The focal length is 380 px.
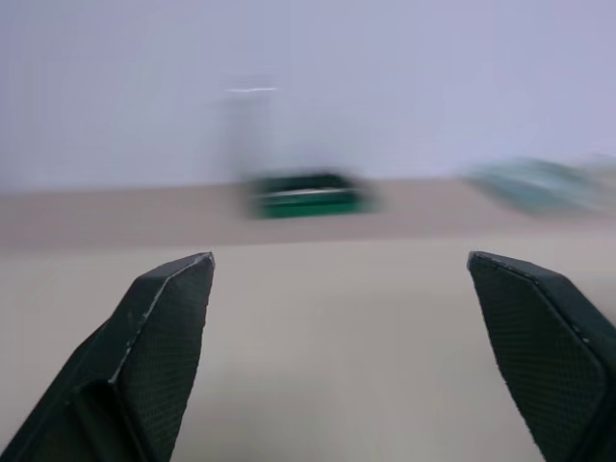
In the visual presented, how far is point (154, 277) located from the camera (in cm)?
7.5

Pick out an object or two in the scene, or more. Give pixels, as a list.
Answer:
- bit holder [307, 192]

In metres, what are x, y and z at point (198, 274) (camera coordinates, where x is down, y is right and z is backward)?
(0.010, -0.026, -0.091)

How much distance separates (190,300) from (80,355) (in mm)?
27

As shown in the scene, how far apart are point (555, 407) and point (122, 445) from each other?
74 millimetres

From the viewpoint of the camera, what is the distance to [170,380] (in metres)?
0.072

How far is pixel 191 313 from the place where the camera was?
8.5cm

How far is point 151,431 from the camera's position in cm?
6.4

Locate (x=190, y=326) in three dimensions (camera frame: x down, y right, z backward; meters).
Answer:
(0.021, -0.026, -0.084)

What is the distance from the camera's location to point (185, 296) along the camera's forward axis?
0.268 ft

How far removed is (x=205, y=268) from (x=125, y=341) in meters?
0.038

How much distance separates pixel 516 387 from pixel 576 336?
2.4 cm

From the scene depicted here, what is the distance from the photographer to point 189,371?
0.271 feet

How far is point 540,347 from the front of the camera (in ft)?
0.231

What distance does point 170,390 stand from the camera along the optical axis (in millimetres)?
72
